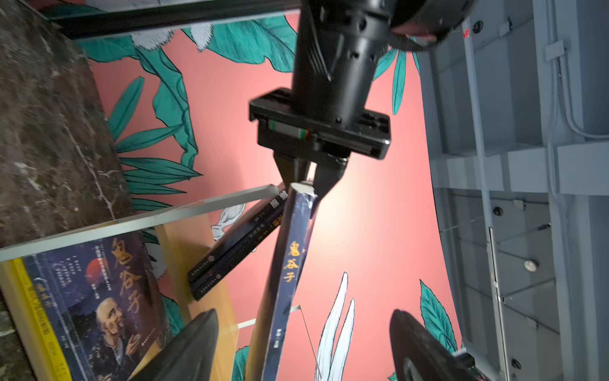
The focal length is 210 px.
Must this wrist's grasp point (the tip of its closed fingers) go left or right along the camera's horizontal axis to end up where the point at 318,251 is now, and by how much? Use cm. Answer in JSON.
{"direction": "right", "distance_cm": 5.5}

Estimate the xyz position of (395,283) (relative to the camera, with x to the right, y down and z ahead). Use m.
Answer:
(0.338, 0.295, 0.769)

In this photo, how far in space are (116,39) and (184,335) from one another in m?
0.75

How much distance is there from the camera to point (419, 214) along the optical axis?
0.78 metres

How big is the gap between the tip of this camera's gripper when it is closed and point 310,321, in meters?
0.70

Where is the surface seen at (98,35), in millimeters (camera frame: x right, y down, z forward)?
(-497, -367, 522)

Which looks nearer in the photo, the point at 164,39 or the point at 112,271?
the point at 112,271

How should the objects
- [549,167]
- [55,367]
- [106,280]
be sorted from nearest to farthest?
[55,367] → [106,280] → [549,167]

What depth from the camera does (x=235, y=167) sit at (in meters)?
0.62

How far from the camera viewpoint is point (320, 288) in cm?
71.2

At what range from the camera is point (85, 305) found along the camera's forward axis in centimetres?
28.8

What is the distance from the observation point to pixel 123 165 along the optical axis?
0.56 meters

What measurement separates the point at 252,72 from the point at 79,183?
46.9 cm

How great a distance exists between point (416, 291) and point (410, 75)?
2.354 feet

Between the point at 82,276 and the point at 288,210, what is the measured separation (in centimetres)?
33.7

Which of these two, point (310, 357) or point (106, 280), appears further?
point (310, 357)

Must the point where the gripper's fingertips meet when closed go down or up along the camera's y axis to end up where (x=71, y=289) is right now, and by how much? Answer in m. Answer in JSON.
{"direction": "down", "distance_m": 0.062}

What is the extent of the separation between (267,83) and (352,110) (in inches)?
22.06

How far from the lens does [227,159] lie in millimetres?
618

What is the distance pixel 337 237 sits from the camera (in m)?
0.71

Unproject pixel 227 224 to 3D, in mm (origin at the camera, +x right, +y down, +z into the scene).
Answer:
(-218, 79, 633)

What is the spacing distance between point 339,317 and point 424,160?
1.955 ft

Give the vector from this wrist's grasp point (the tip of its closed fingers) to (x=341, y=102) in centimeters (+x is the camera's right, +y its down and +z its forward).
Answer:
(2.4, -10.6, 3.9)

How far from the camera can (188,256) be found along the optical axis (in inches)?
12.61

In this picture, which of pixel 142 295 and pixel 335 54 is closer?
pixel 335 54

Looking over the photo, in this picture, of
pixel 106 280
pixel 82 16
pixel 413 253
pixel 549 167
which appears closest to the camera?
pixel 106 280

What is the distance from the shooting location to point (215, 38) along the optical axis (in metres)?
0.58
